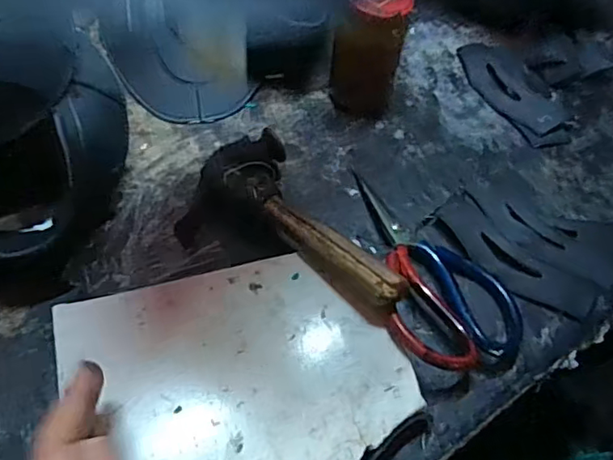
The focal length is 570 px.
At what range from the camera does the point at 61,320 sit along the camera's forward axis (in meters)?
0.381

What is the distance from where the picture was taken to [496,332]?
0.417m

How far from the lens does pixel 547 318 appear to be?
425mm

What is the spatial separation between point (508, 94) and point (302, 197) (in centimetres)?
23.8

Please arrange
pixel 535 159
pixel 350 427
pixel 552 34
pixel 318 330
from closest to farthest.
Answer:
pixel 350 427
pixel 318 330
pixel 535 159
pixel 552 34

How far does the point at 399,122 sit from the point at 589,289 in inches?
8.61

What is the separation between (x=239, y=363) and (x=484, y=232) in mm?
222

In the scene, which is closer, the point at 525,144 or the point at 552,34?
the point at 525,144

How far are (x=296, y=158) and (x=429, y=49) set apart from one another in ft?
0.688

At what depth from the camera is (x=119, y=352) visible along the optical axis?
37.1cm

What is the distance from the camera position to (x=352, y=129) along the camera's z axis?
526 mm

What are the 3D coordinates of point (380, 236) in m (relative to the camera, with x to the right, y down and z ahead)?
(0.060, 0.006, 0.461)

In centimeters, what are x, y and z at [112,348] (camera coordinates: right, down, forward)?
(-12.7, 7.7, 37.1)

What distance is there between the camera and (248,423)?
349mm

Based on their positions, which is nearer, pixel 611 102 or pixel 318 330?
pixel 318 330

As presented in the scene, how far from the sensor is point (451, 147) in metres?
0.519

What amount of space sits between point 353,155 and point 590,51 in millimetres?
283

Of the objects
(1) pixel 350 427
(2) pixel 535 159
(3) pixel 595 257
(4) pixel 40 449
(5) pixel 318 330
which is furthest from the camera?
(2) pixel 535 159

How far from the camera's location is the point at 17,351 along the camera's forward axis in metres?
0.389

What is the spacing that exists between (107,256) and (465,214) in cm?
28.5

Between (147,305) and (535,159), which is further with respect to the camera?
(535,159)

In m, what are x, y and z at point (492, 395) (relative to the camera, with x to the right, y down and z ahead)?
(0.128, 0.114, 0.391)

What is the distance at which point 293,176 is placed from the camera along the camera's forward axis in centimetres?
48.9
